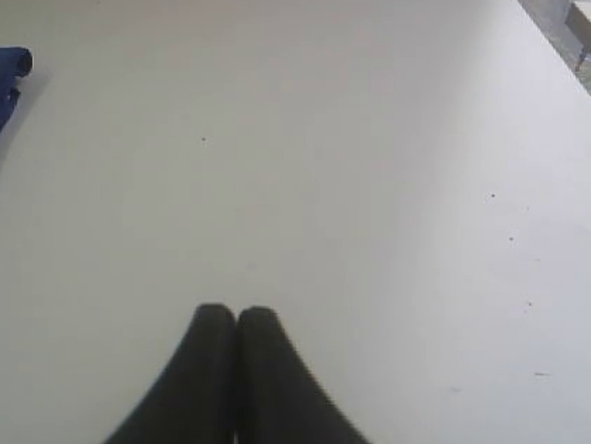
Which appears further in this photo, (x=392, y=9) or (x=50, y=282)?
(x=392, y=9)

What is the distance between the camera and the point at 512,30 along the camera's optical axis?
625mm

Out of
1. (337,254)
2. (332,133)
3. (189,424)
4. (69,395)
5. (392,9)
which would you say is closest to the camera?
(189,424)

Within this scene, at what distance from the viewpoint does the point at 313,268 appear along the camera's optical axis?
0.35 meters

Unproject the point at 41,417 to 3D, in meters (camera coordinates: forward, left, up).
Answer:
(0.266, 0.097, -0.075)

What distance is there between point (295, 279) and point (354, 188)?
90mm

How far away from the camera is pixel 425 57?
0.56 meters

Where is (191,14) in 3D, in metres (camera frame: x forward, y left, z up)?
(0.590, 0.090, 0.180)

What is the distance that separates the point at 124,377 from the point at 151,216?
0.349 feet

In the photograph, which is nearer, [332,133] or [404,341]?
[404,341]

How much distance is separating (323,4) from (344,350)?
41.4cm

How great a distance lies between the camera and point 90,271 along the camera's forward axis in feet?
1.09

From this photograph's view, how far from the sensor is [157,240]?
1.160ft

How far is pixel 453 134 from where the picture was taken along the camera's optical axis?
1.542 ft

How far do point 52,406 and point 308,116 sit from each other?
268 millimetres

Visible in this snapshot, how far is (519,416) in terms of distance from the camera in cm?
29.4

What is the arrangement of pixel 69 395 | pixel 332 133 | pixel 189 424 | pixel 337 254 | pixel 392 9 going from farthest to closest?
pixel 392 9 → pixel 332 133 → pixel 337 254 → pixel 69 395 → pixel 189 424

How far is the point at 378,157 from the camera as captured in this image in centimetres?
43.8

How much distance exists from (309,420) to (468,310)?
0.27m

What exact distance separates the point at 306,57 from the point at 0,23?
250 millimetres

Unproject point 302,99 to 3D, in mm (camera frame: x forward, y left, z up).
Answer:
(488, -5, 87)

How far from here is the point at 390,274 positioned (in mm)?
353
